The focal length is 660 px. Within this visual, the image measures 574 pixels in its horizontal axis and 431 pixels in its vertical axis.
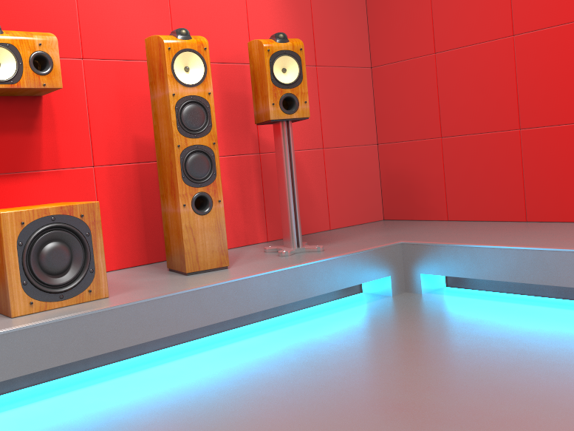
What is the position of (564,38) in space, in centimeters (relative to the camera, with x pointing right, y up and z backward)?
(139, 89, -333)

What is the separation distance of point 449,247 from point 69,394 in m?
1.77

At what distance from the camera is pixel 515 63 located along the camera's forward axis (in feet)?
11.6

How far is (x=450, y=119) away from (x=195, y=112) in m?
1.76

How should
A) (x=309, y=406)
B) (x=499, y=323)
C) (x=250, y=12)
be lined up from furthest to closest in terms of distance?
(x=250, y=12) → (x=499, y=323) → (x=309, y=406)

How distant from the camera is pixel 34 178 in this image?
2.83 metres

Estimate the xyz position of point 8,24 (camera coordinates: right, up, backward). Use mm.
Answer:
(-1199, 821, -2751)

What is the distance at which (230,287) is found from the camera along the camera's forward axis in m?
2.56

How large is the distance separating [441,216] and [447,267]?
1.00 metres

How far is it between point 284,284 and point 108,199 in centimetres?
96

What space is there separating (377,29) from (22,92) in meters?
2.37

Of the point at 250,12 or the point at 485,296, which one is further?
the point at 250,12

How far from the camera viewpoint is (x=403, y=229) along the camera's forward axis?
375 cm

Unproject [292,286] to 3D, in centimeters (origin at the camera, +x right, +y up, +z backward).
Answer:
(2, -30, -277)

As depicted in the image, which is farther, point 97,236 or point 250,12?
point 250,12

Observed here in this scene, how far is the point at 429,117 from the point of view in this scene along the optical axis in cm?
399

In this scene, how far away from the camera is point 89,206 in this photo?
2359 millimetres

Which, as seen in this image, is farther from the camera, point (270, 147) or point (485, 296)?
point (270, 147)

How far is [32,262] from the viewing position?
7.29ft

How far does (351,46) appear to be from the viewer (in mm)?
4153

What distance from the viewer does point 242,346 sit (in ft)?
8.32

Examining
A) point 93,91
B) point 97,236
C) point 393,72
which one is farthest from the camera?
point 393,72

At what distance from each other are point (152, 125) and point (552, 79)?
6.73ft
